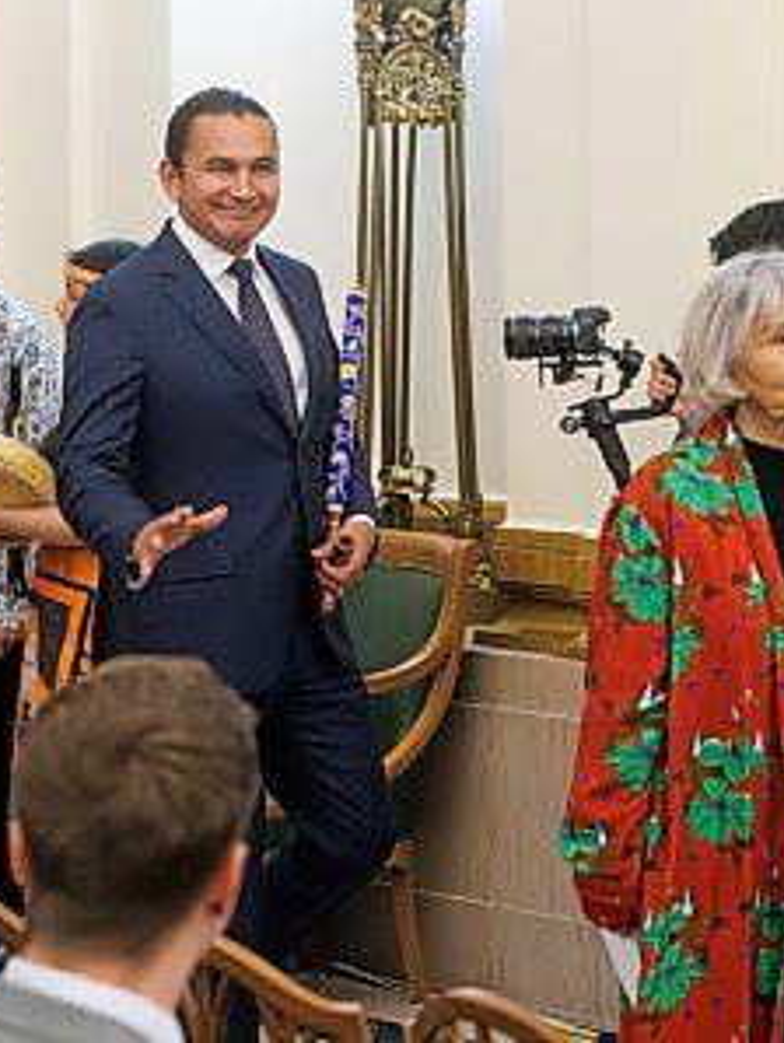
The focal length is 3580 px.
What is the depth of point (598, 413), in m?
5.754
